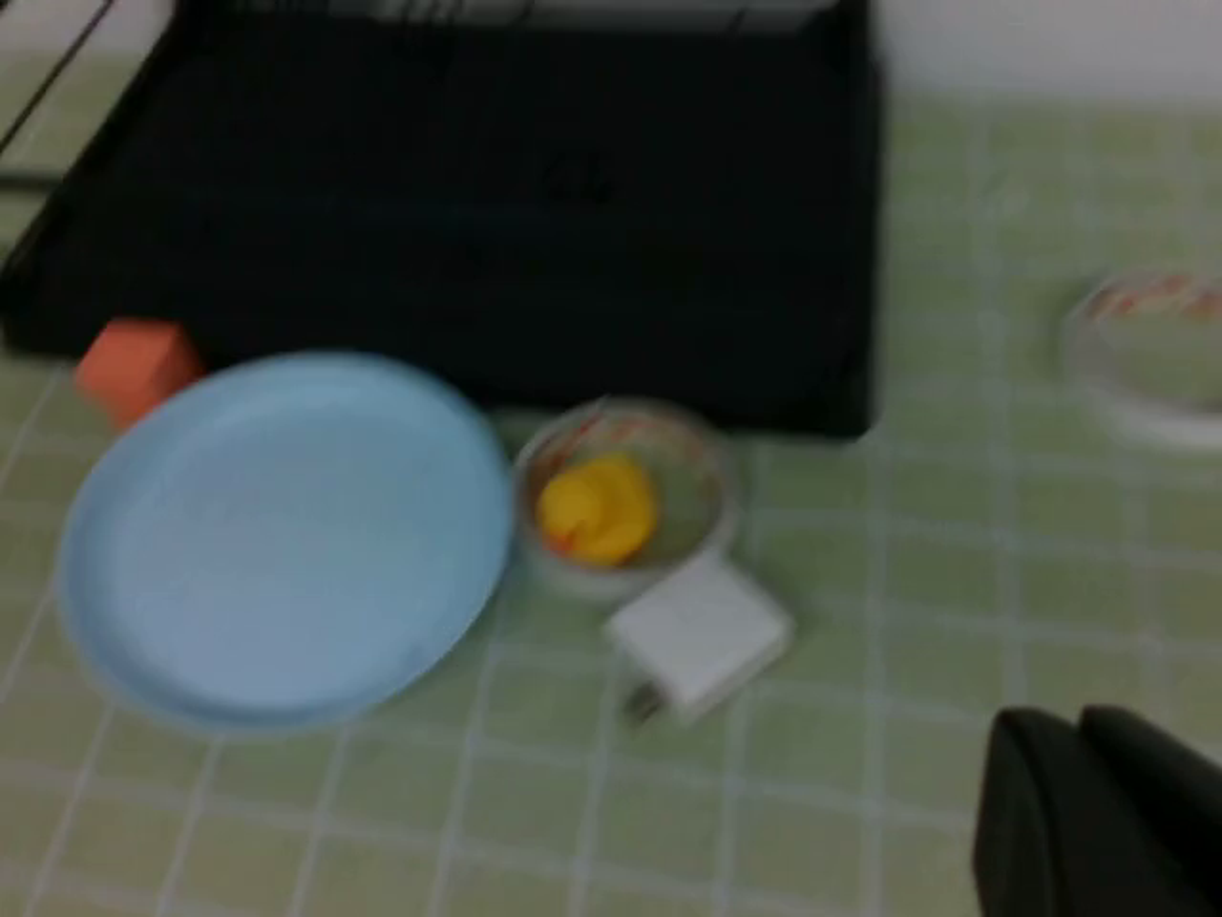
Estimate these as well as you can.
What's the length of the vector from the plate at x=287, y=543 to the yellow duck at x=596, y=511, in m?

Around 0.138m.

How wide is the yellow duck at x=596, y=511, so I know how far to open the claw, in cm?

Roughly 4.6cm.

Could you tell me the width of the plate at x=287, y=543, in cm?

Something like 18.4cm.

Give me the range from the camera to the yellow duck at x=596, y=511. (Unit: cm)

44.3cm or so.

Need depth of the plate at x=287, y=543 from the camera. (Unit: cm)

Roughly 48.7cm.

